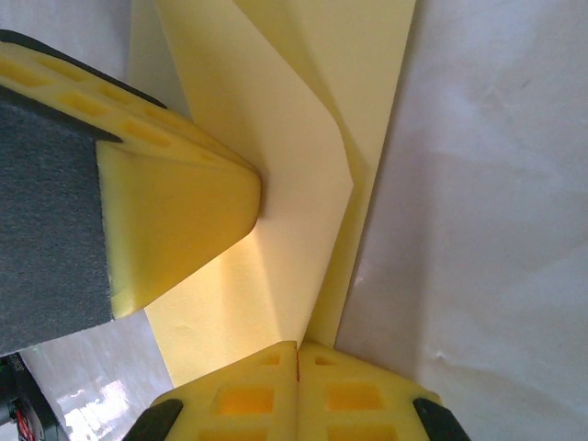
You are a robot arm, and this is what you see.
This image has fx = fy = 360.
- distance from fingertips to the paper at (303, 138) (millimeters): 56
